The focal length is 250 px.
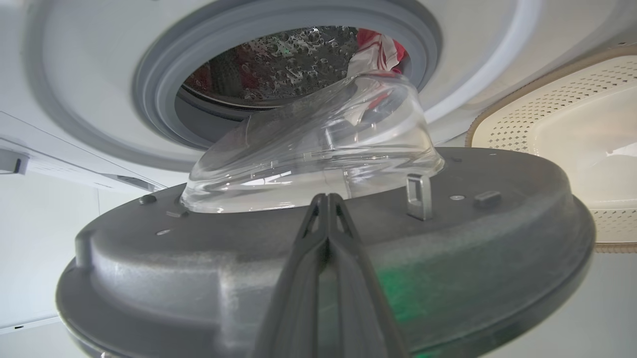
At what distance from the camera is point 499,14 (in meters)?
0.160

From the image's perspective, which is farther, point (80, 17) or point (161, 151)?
point (161, 151)

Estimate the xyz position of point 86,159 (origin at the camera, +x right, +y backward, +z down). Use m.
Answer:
(-0.263, -0.269, -0.045)

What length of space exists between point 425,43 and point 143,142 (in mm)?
307

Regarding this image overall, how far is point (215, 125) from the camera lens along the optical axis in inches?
13.56

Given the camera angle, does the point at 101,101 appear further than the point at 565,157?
No

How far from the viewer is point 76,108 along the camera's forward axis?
0.186 m

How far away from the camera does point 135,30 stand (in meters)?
0.137

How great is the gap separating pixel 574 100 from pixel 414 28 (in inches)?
11.06

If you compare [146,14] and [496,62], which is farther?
[496,62]

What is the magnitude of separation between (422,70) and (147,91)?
0.234 metres

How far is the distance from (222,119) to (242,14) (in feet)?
0.791

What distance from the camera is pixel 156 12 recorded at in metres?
0.130

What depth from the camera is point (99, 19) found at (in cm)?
12.4

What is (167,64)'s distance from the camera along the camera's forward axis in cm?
16.6

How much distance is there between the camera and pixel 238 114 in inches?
15.05

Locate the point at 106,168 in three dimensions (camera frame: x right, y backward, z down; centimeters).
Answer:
(-27.4, -30.8, -3.9)

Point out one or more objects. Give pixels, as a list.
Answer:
- round black-rimmed door (199, 258)
